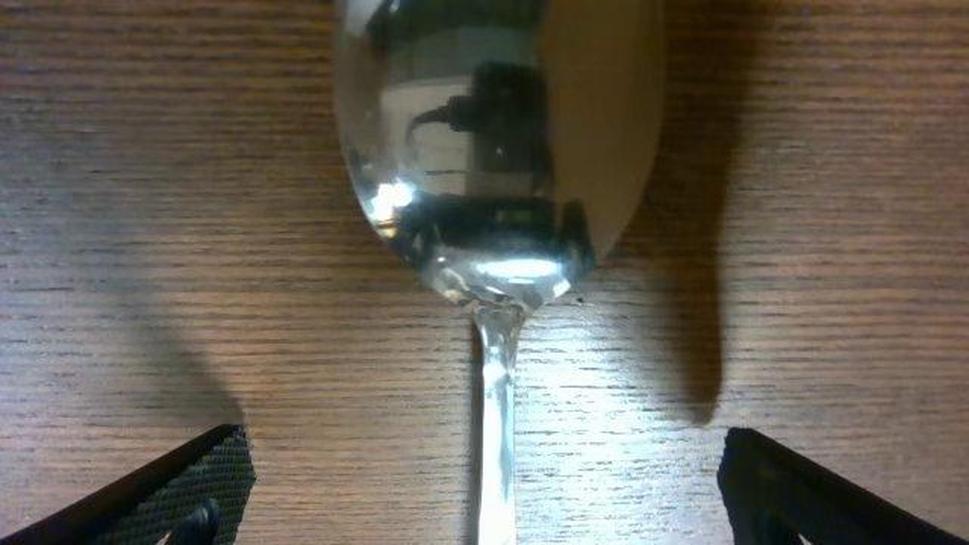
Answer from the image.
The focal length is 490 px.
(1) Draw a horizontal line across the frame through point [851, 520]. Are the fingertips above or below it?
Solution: Above
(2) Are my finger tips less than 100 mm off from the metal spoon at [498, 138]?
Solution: Yes
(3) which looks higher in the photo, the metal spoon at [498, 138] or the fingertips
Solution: The metal spoon at [498, 138]
